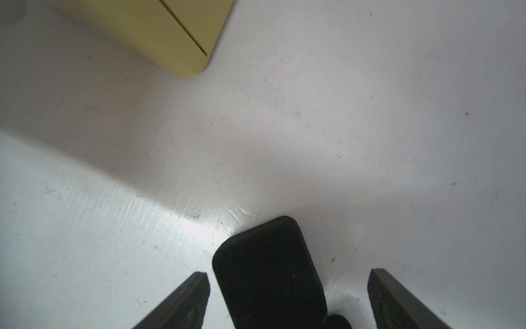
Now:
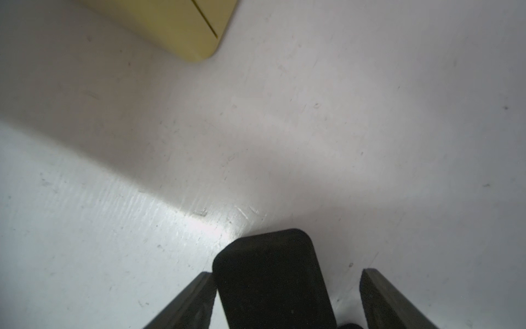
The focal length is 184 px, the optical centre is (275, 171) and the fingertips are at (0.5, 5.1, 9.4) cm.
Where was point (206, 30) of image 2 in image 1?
[195, 49]
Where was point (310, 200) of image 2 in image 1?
[295, 200]
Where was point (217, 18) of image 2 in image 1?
[205, 39]
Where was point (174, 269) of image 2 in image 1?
[170, 268]
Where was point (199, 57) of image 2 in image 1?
[191, 72]
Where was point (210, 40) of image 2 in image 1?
[200, 57]
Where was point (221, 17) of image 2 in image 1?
[209, 38]
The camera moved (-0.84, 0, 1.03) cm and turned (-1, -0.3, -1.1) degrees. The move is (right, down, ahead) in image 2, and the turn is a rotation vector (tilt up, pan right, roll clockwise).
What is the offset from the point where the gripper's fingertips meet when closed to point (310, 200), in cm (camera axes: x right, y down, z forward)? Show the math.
In image 1: (295, 200)
Lens distortion: small
Corrected for the turn = (295, 200) rotated by (1, 0.3, 1.1) degrees = (295, 197)
Shift in x = 295 - 310 = -15 px
Pixels from centre = 295 - 275 = 20 px
Depth = (focal length * move right - pixels from centre * move ahead) / shift = (184 * (-0.84) - 20 * 1.03) / (-15) = (-154.56 - 20.6) / (-15) = -175.16 / (-15) = 11.7 cm
Right of the camera = (x - centre x) * depth / focal length = (310 - 275) * 11.7 / 184 = 2.2 cm
Down from the camera = (y - centre y) * depth / focal length = (200 - 171) * 11.7 / 184 = 1.8 cm
Offset = (right, down, depth) - fingertips = (2.2, 1.8, 11.7) - (0.5, 5.1, 9.4) = (1.7, -3.3, 2.3) cm
Between the fingers? no
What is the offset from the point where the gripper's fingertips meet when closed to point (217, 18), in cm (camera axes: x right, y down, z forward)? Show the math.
In image 1: (205, 39)
Lens distortion: small
Corrected for the turn = (205, 39) rotated by (1, 0.3, 1.1) degrees = (208, 33)
Shift in y = 33 - 18 = 15 px
Pixels from centre = 33 - 171 = -138 px
Depth = (focal length * move down - pixels from centre * move ahead) / shift = (184 * 0 - (-138) * 1.03) / 15 = (0 - (-142.14)) / 15 = 142.14 / 15 = 9.5 cm
Right of the camera: about -3.0 cm
Down from the camera: about -7.4 cm
Offset = (right, down, depth) - fingertips = (-3.0, -7.4, 9.5) - (0.5, 5.1, 9.4) = (-3.5, -12.5, 0.1) cm
Between the fingers? no
